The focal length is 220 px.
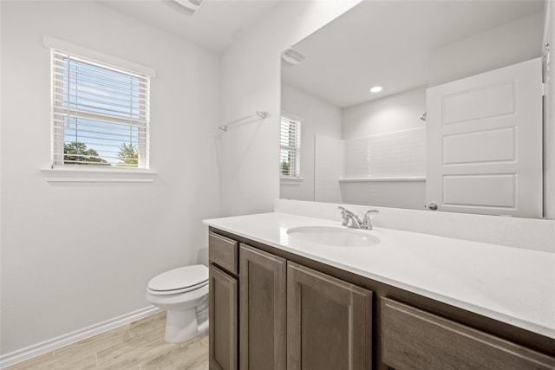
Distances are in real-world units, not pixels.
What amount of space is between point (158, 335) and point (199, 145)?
1697 mm

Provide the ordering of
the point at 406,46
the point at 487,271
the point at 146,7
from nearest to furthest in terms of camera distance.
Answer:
the point at 487,271 < the point at 406,46 < the point at 146,7

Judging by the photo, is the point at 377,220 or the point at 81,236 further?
the point at 81,236

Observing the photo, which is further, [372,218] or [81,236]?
[81,236]

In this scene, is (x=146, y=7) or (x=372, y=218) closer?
(x=372, y=218)

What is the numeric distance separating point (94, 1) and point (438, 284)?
272 centimetres

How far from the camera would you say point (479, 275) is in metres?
0.57

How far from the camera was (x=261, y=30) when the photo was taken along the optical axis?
1.91 metres

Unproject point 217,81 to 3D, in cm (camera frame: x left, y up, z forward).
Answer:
(66, 114, 242)

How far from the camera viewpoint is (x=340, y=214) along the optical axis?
52.7 inches

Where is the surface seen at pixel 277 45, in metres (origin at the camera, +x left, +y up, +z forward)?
(0.00, 1.12, 1.76)

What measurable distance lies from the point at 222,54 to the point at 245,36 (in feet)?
1.49

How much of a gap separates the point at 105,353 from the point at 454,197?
2.32m

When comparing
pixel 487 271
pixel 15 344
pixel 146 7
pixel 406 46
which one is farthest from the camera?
pixel 146 7

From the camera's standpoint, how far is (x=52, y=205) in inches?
61.8

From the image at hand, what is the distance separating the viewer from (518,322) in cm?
40

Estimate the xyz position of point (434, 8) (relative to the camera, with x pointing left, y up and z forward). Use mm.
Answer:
(-700, 791, 982)

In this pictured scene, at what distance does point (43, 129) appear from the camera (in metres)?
1.54

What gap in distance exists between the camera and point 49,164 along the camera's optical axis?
61.3 inches

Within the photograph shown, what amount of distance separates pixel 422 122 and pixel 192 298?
1.79 meters

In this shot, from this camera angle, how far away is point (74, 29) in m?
1.63

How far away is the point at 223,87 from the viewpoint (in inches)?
95.0

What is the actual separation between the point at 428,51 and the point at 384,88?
23cm
